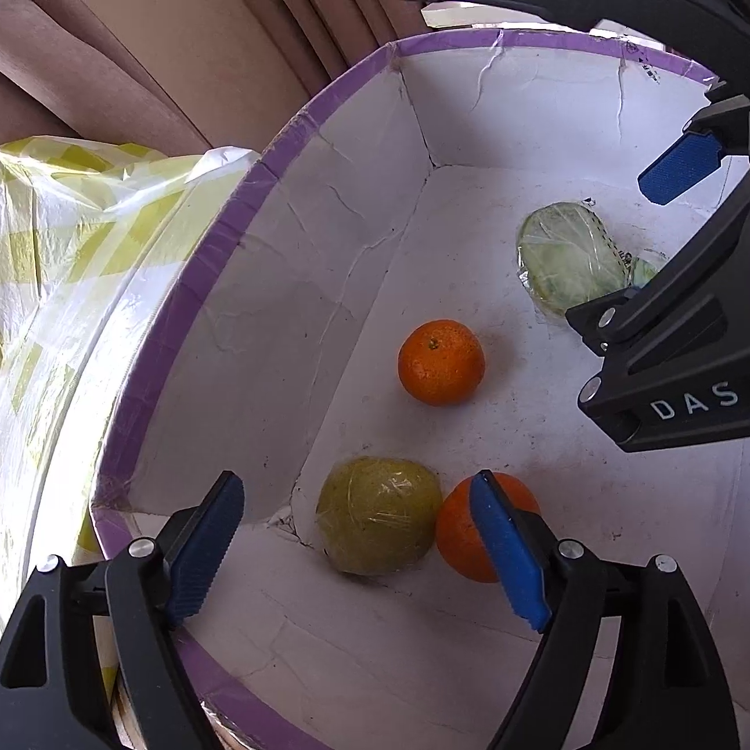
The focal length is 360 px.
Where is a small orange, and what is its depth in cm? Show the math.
Pixel: (442, 360)
Edges: (397, 367), (484, 357)
Apparent size = sqrt((484 - 397)^2 + (367 - 357)^2) = 88 px
Physical size ≈ 4.0 cm
Distance = focal length * physical size / apparent size = 360 * 4.0 / 88 = 16.4 cm
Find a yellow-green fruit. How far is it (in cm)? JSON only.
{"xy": [377, 509], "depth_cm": 13.7}
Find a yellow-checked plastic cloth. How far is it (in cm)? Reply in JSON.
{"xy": [80, 250], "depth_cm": 22.4}
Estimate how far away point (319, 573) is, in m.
0.148
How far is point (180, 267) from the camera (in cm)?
11.6
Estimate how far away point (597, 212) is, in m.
0.177
